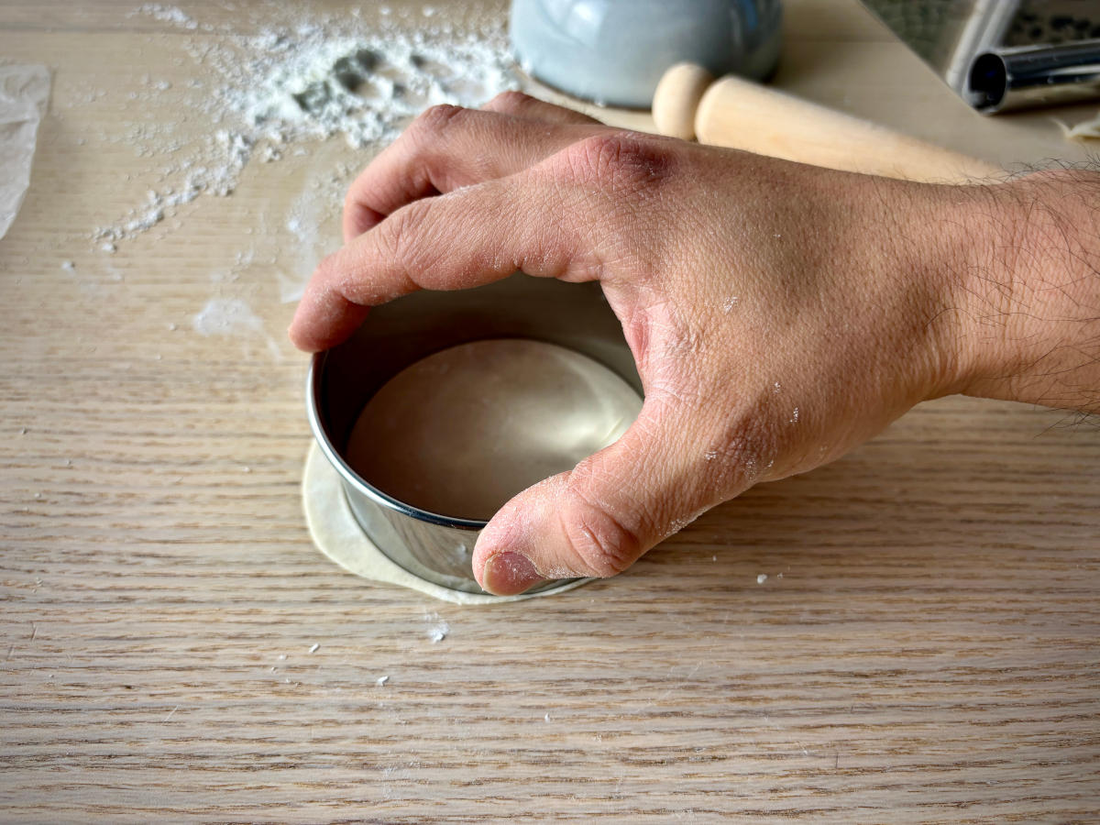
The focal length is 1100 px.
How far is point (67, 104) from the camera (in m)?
0.354
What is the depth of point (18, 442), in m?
0.268
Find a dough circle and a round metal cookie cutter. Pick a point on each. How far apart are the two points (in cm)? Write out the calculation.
Dough circle: pixel (488, 423), depth ≈ 28.2 cm
Round metal cookie cutter: pixel (424, 339), depth ≈ 29.6 cm
Difference across the image ≈ 2.9 cm
Depth difference = 29.6 - 28.2 = 1.4 cm
Total distance = sqrt(difference across the image^2 + depth difference^2) = sqrt(2.9^2 + 1.4^2) = 3.2 cm
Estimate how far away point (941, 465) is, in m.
0.273
